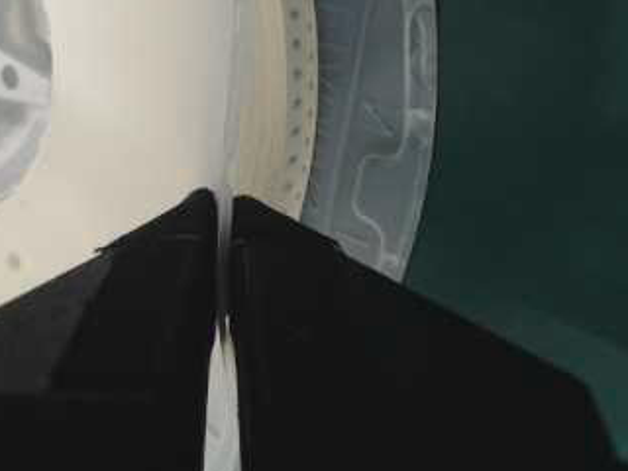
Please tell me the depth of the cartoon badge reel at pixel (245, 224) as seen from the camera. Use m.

The camera can't see the cartoon badge reel from here.

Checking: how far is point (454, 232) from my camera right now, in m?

0.170 m

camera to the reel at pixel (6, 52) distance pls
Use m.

0.189 m

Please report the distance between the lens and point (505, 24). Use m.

0.144 m

